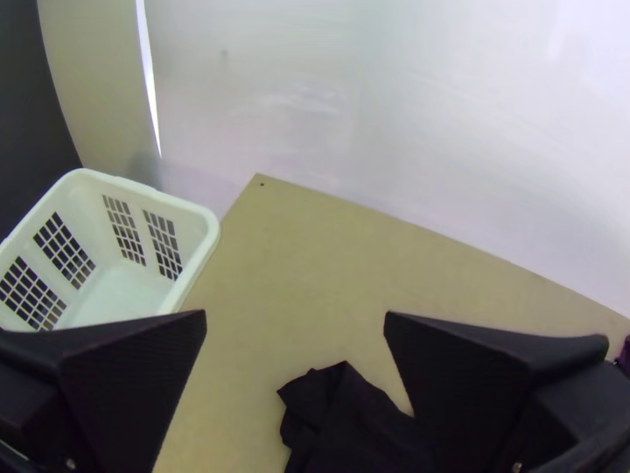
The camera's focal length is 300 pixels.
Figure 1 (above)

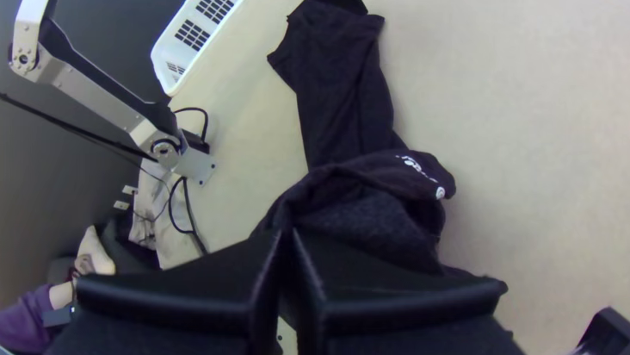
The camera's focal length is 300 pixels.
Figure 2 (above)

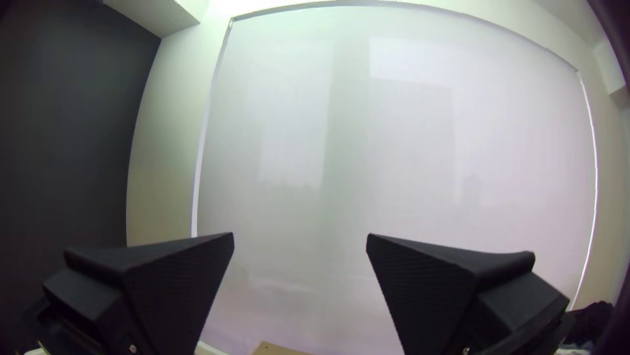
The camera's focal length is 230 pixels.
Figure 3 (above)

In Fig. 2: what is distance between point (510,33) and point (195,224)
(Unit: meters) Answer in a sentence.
A straight line from point (510,33) to point (195,224) would be 0.563m long.
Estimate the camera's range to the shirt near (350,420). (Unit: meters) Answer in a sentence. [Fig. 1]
Seen from the camera, the shirt near (350,420) lies at a depth of 0.277m.
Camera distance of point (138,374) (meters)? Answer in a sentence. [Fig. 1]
The distance from the camera to point (138,374) comes out to 0.059m.
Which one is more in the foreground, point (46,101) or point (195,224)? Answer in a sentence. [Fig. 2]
Of point (46,101) and point (195,224), the camera is closer to point (195,224).
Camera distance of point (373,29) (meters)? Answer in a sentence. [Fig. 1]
In camera coordinates, point (373,29) has a depth of 0.409m.
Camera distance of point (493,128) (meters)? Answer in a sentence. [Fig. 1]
Seen from the camera, point (493,128) lies at a depth of 0.456m.
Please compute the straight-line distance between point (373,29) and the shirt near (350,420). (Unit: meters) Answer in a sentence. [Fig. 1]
The distance of point (373,29) from the shirt near (350,420) is about 0.557m.
